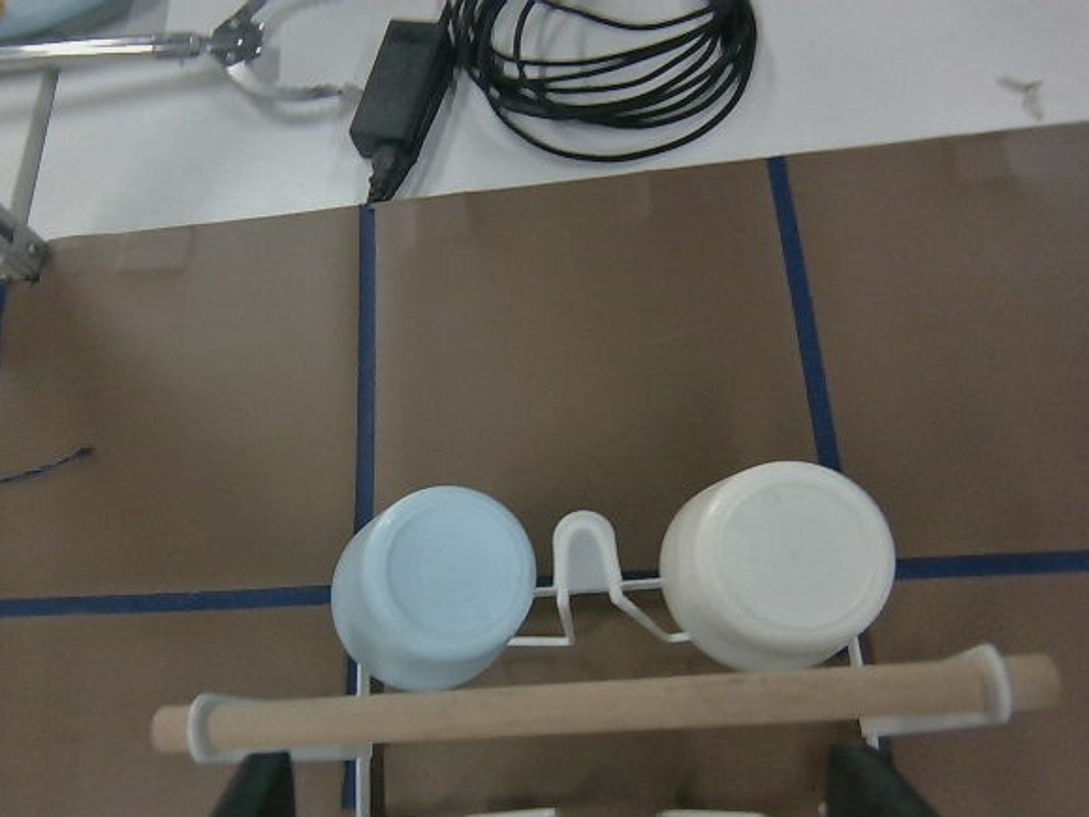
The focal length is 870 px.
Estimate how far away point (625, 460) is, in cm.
44.7
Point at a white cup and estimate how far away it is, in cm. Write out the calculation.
Pixel: (777, 563)
Opposite edges: (676, 619), (881, 516)
Size in the image = √((881 − 676)² + (619 − 516)²) = 229 px
Physical size ≈ 8.3 cm
Distance = focal length × physical size ÷ size in the image = 870 × 8.3 ÷ 229 = 31.5 cm
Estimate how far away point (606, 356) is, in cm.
46.8
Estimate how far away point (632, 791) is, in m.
0.393
